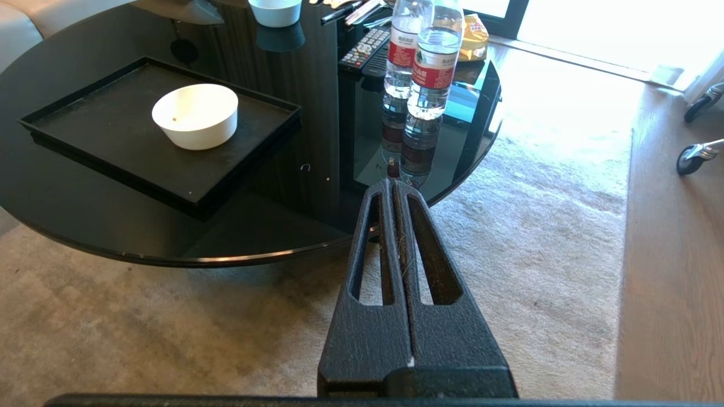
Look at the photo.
<question>What's the minimum gripper opening that fits around the bowl at (194,112)? Round it.</question>
<answer>12 cm</answer>
<question>Of the black tray at (97,128) and the rug at (116,327), which has the smaller depth?</question>
<answer>The black tray</answer>
<question>Find the distance between the bowl at (194,112) and the camera. Round it.</question>
<answer>56 cm</answer>
